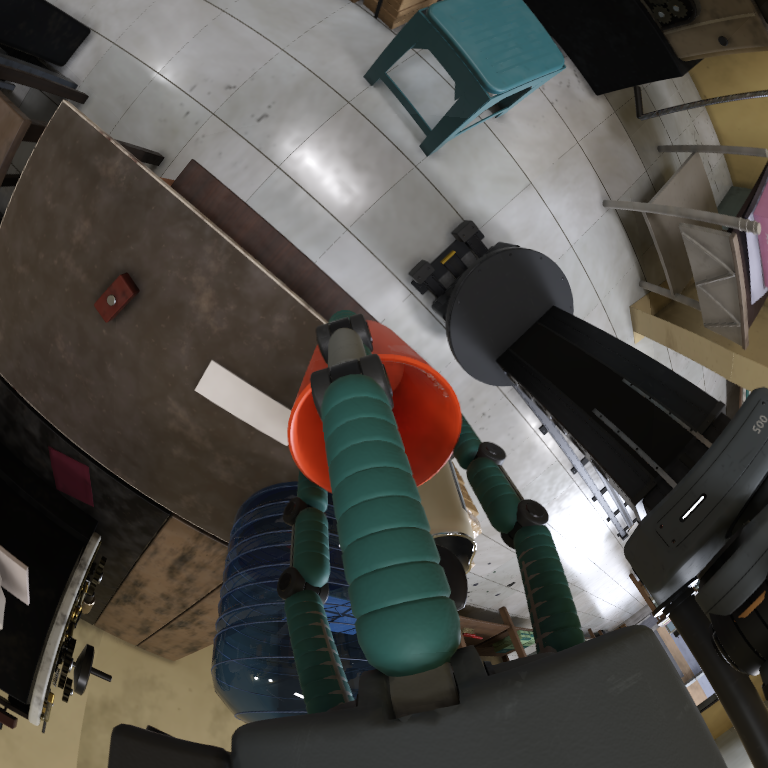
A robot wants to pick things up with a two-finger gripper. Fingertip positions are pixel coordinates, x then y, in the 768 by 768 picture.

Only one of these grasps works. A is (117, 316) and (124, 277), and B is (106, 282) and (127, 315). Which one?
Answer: B

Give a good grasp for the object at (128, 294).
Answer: [[108, 281], [129, 312]]

